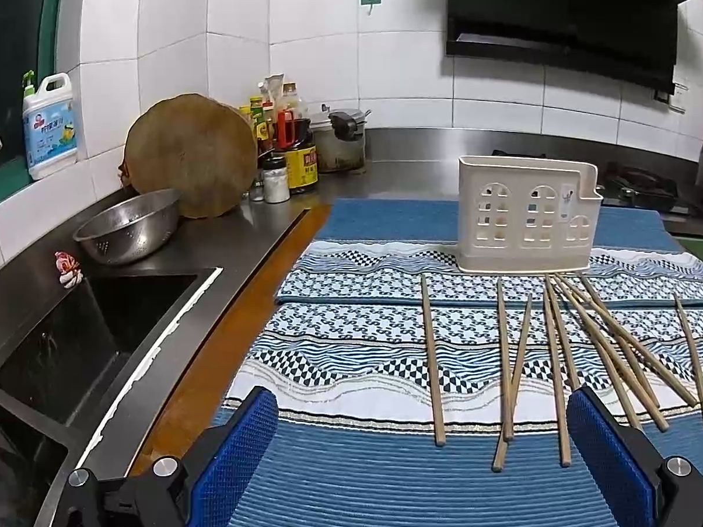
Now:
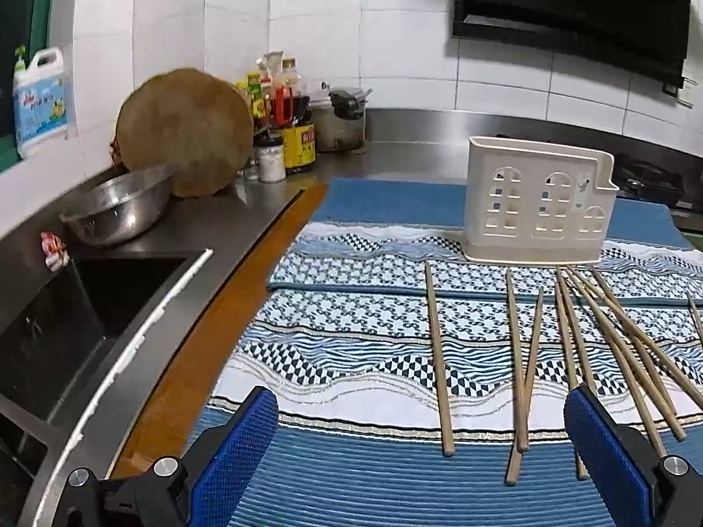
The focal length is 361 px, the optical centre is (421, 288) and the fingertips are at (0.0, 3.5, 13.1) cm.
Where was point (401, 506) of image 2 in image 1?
[396, 490]
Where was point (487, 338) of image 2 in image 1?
[478, 342]
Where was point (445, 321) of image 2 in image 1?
[439, 327]
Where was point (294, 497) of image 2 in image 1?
[300, 484]
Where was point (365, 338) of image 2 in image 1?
[365, 344]
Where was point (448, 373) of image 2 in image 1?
[441, 373]
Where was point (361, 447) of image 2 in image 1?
[361, 439]
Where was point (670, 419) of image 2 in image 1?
[653, 411]
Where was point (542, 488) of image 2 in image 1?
[527, 474]
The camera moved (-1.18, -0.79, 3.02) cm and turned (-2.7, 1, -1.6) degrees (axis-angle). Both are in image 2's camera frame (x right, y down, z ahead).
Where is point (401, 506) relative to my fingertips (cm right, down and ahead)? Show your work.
In image 1: (396, 490)
Lens distortion: too large to triangulate
Depth ~ 19.3 cm
Right of the camera ~ -1.3 cm
Down from the camera ~ 13.4 cm
Offset = (right, down, depth) - fingertips = (-1.3, 13.4, 19.3) - (0.0, 3.5, 13.1) = (-1.3, 9.9, 6.2) cm
Would the fingertips close on that exact spot? no
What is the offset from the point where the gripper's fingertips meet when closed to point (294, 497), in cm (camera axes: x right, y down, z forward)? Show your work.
In image 1: (300, 484)
Lens distortion: too large to triangulate
Depth ~ 19.0 cm
Right of the camera ~ -8.0 cm
Down from the camera ~ 13.2 cm
Offset = (right, down, depth) - fingertips = (-8.0, 13.2, 19.0) - (0.0, 3.5, 13.1) = (-8.0, 9.7, 5.9) cm
Would the fingertips close on that exact spot? no
